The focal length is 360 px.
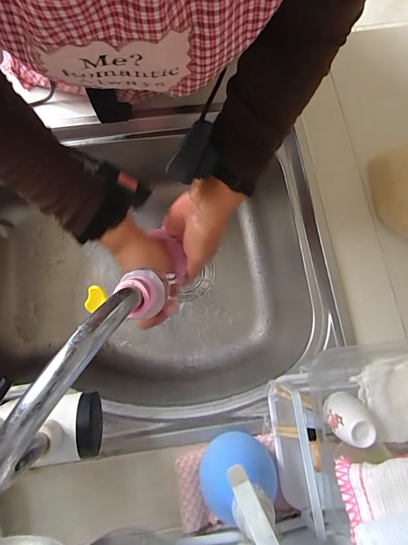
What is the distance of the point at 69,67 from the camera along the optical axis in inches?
9.15

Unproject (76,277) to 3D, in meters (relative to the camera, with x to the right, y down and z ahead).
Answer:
(-0.225, 0.003, 0.622)

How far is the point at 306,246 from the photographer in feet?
1.579

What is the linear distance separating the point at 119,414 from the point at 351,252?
34.4 centimetres

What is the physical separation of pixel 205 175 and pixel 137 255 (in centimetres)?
11.6

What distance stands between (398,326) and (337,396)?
166 mm

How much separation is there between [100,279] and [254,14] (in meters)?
0.491

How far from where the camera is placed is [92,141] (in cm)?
47.7

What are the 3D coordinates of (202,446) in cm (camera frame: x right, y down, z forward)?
(-0.4, 18.2, 42.4)

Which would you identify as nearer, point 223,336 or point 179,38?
point 179,38

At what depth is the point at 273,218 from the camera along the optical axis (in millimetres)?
560

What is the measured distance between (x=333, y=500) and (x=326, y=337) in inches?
6.61

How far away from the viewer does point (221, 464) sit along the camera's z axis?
0.402 m

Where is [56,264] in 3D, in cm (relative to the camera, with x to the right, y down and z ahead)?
(-26.0, -1.9, 62.0)

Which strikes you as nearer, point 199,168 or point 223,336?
point 199,168

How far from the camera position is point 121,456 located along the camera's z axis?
0.427m

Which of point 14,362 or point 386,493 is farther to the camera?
point 14,362

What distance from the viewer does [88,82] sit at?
269 millimetres

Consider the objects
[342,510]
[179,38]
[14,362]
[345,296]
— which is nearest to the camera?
[179,38]

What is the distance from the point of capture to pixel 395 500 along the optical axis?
177 millimetres

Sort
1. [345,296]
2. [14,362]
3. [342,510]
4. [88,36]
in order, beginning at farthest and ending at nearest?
[14,362] > [345,296] > [342,510] > [88,36]

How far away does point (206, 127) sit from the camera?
356 mm

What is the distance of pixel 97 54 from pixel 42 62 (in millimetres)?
44
